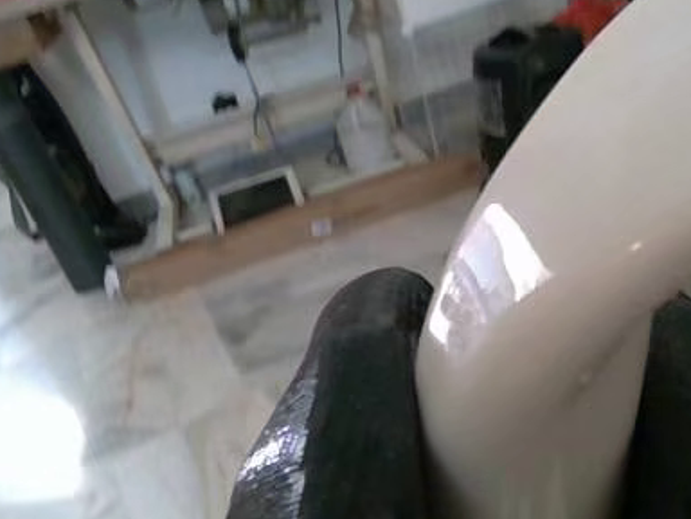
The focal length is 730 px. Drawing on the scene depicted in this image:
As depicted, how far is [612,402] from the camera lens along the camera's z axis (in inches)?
2.41

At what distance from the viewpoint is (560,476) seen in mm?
62

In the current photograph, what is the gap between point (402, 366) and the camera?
7.3 cm

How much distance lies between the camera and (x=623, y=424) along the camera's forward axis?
6.3cm

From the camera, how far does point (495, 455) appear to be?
6.2 cm
